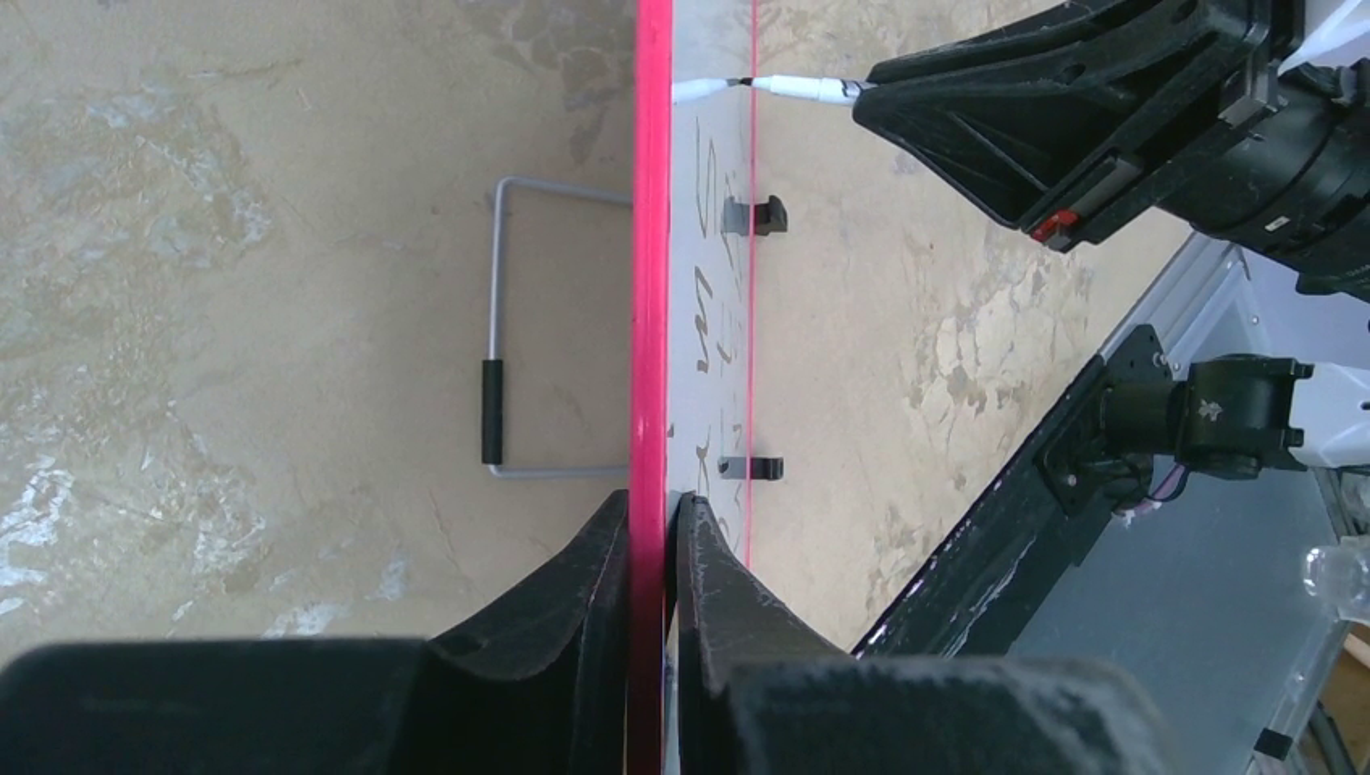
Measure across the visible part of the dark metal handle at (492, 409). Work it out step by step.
Physical span ≈ 5.3 cm
Opposite edges: (492, 360), (492, 464)
Span in pixels = 464 - 360 = 104 px
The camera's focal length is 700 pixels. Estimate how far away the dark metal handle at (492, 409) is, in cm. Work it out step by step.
Depth = focal length × physical span / span in pixels = 700 × 5.3 / 104 = 35.7 cm
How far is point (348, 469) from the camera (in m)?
0.323
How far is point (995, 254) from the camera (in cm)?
54.9
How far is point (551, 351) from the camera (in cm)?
37.1
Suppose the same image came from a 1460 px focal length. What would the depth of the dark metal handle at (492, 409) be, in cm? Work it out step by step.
Depth = focal length × physical span / span in pixels = 1460 × 5.3 / 104 = 74.4 cm
